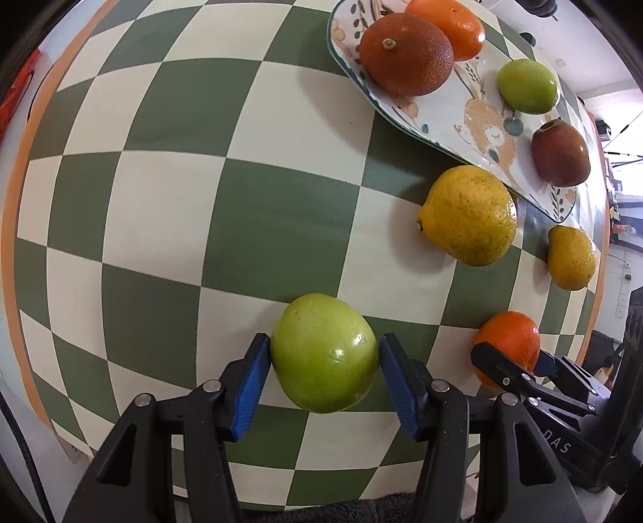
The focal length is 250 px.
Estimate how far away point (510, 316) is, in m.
0.14
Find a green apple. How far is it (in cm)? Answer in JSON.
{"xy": [322, 345], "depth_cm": 9.6}
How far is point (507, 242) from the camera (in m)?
0.10
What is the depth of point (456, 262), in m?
0.15
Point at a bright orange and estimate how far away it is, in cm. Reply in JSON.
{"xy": [510, 331], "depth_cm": 13.3}
